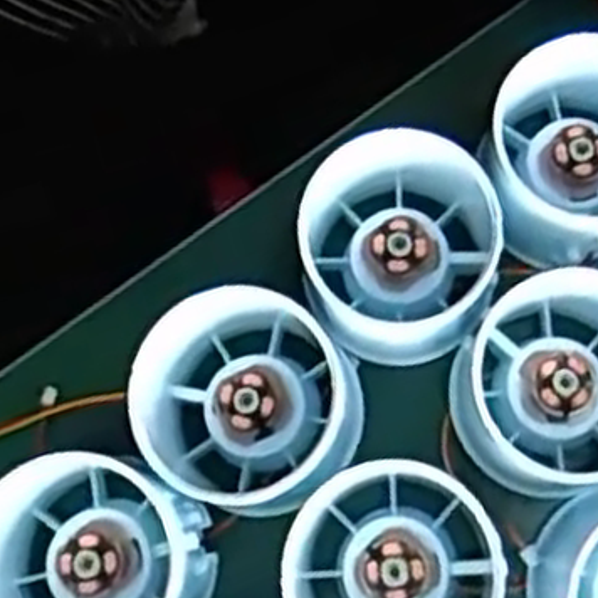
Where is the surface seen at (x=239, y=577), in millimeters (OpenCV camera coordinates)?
(-15, 73, 326)

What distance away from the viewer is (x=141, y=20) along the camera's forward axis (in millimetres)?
542

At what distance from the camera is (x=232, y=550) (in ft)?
1.08

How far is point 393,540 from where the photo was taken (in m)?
0.30

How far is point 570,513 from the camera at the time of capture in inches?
12.64

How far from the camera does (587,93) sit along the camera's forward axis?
1.086 ft

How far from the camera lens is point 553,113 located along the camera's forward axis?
1.124 ft

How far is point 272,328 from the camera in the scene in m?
0.33

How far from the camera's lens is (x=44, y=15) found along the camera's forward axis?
52.6 centimetres

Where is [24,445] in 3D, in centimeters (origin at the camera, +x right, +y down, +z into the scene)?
(-7.5, 4.0, 33.7)

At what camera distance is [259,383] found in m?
0.31
